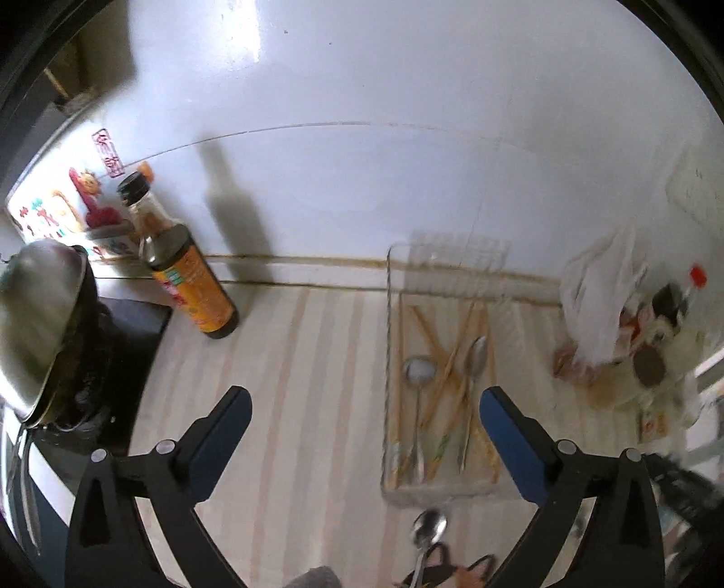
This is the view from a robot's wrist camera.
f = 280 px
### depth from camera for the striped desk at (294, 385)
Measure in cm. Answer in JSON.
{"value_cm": 31.2}

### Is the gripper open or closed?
Open

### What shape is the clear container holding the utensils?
Rectangular

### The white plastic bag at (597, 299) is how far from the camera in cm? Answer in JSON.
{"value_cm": 23.4}

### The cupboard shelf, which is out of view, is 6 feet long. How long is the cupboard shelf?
6 feet

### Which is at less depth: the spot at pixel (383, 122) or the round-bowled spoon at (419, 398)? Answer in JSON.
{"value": "spot at pixel (383, 122)"}

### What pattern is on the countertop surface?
Stripes

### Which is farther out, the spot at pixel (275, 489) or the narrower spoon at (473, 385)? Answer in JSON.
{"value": "narrower spoon at (473, 385)"}

